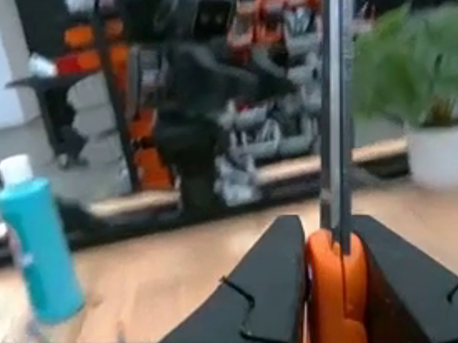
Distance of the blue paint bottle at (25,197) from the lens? 0.498 meters
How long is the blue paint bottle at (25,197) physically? 0.169 meters
